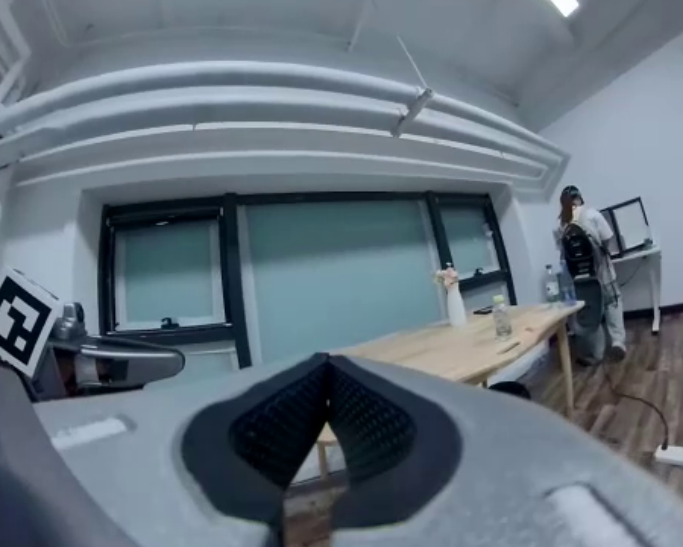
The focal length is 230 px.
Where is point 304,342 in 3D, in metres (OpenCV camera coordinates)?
(-0.276, 0.527, 1.712)

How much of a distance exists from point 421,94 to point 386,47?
153.0 centimetres

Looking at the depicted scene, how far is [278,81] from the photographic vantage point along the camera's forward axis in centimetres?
88.0

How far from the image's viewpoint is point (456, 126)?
1603 mm

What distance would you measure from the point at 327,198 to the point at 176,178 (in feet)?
3.901

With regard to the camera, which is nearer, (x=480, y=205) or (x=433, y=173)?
(x=433, y=173)

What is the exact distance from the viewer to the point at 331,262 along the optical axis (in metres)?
1.886

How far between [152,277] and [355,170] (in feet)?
5.719

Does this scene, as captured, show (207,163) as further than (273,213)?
No

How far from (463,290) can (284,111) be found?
2.372m

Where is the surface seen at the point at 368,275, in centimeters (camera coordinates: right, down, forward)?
(23.0, 2.1, 198.6)

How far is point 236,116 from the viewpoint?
1045 mm

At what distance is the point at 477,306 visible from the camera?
2.429 metres

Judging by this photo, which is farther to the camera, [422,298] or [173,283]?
[422,298]

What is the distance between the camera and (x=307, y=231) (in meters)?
1.852

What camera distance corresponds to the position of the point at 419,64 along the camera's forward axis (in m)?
2.124

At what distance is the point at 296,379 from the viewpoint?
0.090 meters

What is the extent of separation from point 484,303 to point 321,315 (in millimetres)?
1948

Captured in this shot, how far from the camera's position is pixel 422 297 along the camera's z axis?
7.074 ft

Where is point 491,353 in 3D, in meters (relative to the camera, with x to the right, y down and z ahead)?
(0.566, 0.312, 0.791)

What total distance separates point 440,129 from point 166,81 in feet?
6.262
